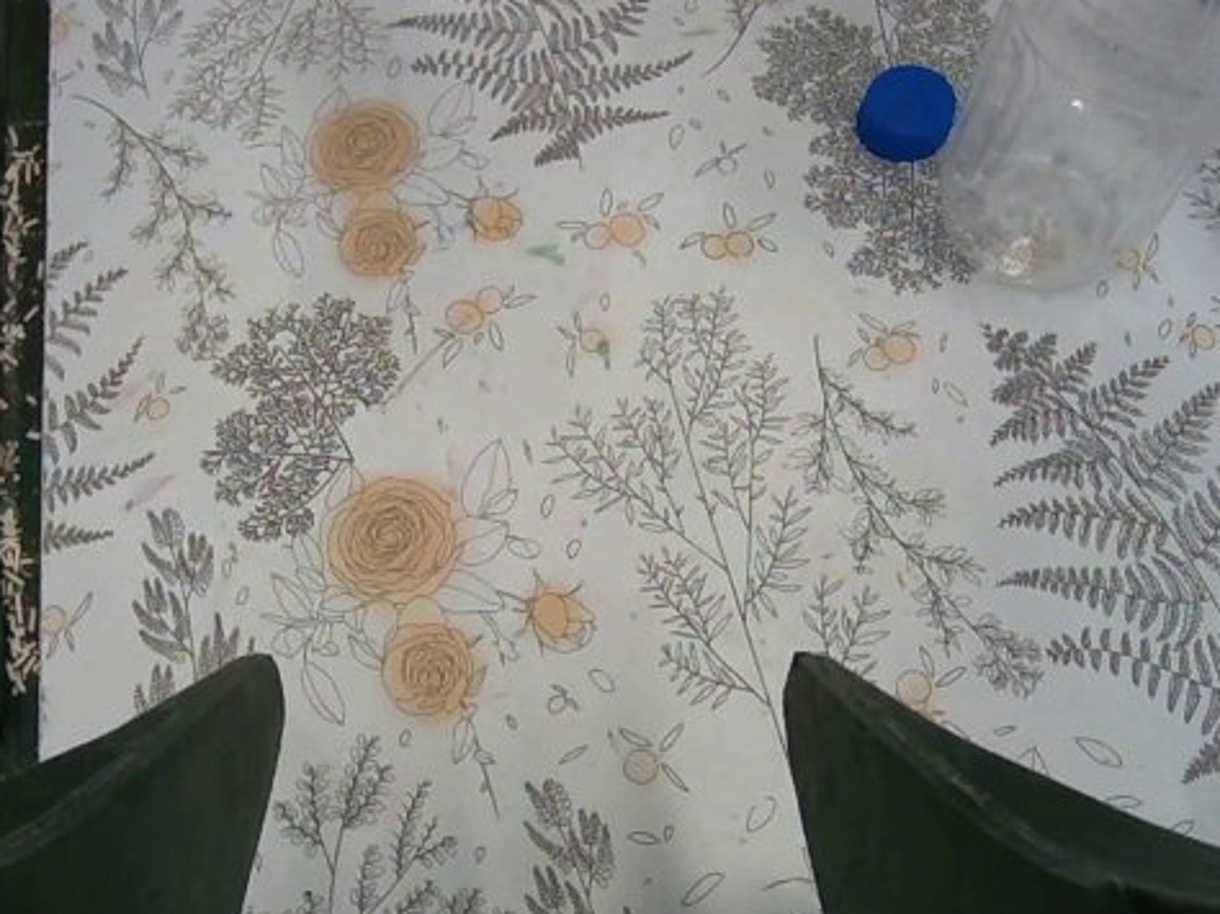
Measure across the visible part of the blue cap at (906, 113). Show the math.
Real size ≈ 3.1 cm
Edge pixels: (891, 160), (922, 67)
Size in pixels = √((922 − 891)² + (160 − 67)²) = 98 px
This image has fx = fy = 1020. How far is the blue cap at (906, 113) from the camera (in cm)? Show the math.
Distance from the camera = focal length × real size ÷ size in pixels = 1020 × 3.1 ÷ 98 = 32.3 cm
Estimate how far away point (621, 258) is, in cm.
32.7
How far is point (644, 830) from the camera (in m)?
0.267
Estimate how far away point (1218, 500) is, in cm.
28.5
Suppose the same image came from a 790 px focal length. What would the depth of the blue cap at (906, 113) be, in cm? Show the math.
Distance from the camera = focal length × real size ÷ size in pixels = 790 × 3.1 ÷ 98 = 25.0 cm
